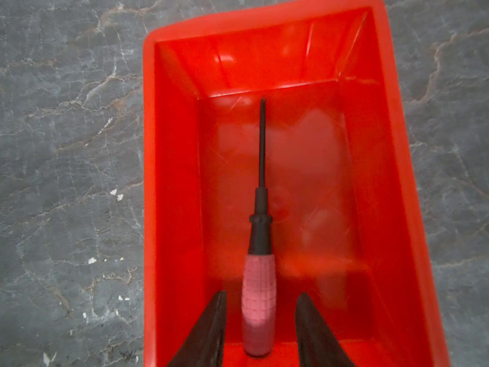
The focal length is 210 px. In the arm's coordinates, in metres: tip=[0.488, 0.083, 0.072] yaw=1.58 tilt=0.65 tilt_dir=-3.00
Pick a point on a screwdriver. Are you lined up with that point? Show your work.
Screwdriver: pixel (258, 291)
Going straight down, the gripper lands at: (267, 280)
Offset right in the image ≈ -0.005 m
Offset up in the image ≈ -0.005 m
Image right, in the arm's axes = (cos(yaw), sin(yaw)) = (cos(1.58), sin(1.58)) = (-0.009, 1.000)
Image up, in the arm's axes = (-sin(yaw), cos(yaw)) = (-1.000, -0.009)
Move = offset right × image right + offset up × image up = -0.005 × (-0.009, 1.000) + (-0.005) × (-1.000, -0.009) = (0.005, -0.005) m
Target = tip + move = (0.488, 0.083) + (0.005, -0.005) = (0.493, 0.078) m
Distance to move = √(0.005² + (-0.005)²) = 0.007 m
Lined up (within 0.02 m)? 0.007 < 0.02, so yes
